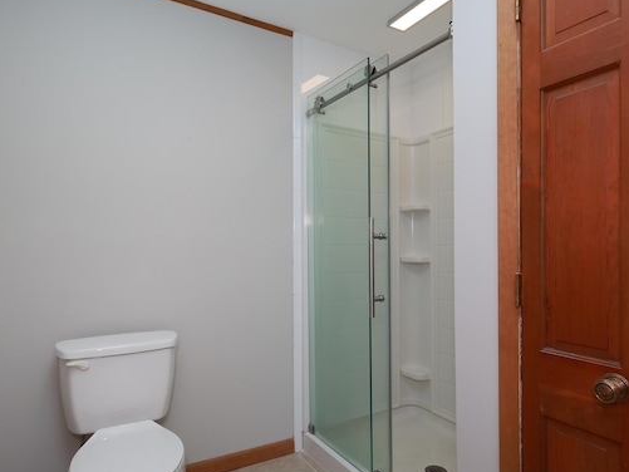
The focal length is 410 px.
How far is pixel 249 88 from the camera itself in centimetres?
229

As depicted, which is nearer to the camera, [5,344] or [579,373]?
[579,373]

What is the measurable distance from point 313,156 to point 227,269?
829 mm

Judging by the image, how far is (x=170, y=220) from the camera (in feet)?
6.67

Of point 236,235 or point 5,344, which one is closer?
point 5,344

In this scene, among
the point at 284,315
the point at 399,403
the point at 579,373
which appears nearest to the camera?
the point at 579,373

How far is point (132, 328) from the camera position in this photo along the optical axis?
191 centimetres

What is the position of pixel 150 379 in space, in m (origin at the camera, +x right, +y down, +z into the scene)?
(-0.73, 0.64, 1.75)

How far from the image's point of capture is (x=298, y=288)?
2.44 meters

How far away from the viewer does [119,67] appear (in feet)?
6.33

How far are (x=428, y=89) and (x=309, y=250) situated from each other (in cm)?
139

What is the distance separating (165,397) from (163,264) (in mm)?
631

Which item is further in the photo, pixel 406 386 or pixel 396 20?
pixel 406 386

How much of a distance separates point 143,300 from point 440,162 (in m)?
2.04

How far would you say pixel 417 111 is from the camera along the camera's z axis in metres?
2.94

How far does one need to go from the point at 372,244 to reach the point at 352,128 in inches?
24.1

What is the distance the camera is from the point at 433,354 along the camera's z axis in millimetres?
2845

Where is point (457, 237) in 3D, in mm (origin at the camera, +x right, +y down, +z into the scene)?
(471, 8, 1378)

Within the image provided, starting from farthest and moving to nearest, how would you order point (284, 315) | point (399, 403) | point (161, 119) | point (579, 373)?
1. point (399, 403)
2. point (284, 315)
3. point (161, 119)
4. point (579, 373)

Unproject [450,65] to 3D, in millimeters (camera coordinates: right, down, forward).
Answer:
(855, -1077, 2671)

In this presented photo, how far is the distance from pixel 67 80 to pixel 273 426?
2073 millimetres

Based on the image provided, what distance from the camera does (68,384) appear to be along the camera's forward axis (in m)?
1.61

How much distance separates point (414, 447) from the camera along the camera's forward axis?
95.2 inches
